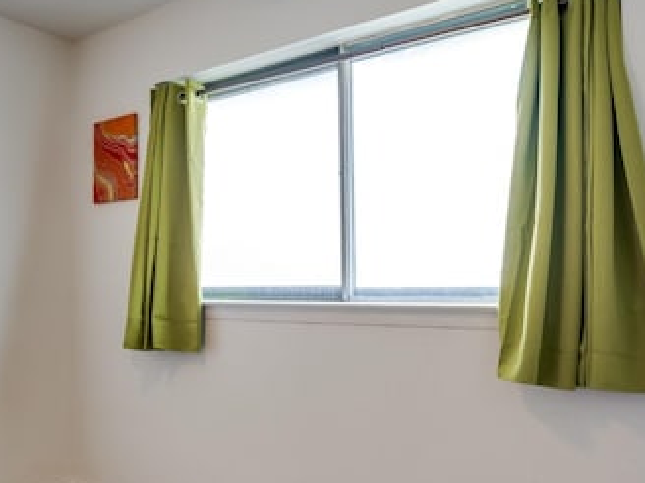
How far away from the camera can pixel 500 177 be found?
75.0 inches

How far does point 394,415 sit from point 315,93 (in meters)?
1.23

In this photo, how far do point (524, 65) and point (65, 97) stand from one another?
217 cm

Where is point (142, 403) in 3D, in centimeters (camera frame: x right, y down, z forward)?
(-82, 74, 252)

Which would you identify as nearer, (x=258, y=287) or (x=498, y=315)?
(x=498, y=315)

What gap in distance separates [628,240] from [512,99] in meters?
0.56

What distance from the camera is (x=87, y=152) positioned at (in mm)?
2824

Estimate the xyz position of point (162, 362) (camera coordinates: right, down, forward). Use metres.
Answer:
(-0.71, 0.54, 2.47)

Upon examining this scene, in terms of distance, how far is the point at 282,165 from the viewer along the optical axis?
2.36 meters

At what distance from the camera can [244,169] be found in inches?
97.4

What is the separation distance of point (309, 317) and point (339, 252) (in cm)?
27

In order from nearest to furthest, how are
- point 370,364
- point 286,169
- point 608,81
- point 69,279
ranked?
1. point 608,81
2. point 370,364
3. point 286,169
4. point 69,279

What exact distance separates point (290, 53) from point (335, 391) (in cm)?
127

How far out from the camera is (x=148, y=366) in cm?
251

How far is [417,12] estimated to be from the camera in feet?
6.56

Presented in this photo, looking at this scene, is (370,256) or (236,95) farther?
(236,95)

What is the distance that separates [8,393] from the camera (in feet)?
8.19

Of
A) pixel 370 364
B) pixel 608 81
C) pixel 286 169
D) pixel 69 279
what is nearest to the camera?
pixel 608 81

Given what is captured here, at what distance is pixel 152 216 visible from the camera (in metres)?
2.42

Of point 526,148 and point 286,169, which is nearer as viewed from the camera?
point 526,148

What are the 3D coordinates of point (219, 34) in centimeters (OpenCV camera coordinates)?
(-43, -83, 240)

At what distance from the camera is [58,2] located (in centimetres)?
252

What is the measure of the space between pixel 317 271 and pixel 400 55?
2.67 ft
